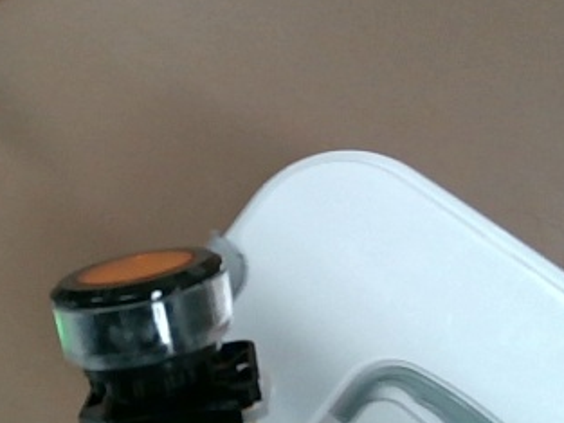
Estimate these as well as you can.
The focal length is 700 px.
Which of the spot at pixel x=328, y=308 and the spot at pixel x=17, y=107 is the camera farther from? Reply in plain English.
It would be the spot at pixel x=17, y=107.
need distance the spot at pixel x=8, y=234 to the spot at pixel x=224, y=153
Reply in plain English.
~225 mm
distance from camera to the spot at pixel x=224, y=153? Reply in plain English.
Depth: 565 mm.
Report the depth value at the spot at pixel x=175, y=62. Reply in plain English.
It's 592 mm away.
Range to the spot at pixel x=285, y=337? Reply in plain English.
Depth: 361 mm.
What depth would a depth sensor at the camera report for the spot at pixel x=96, y=161? Reply in plain English.
Maybe 604 mm.
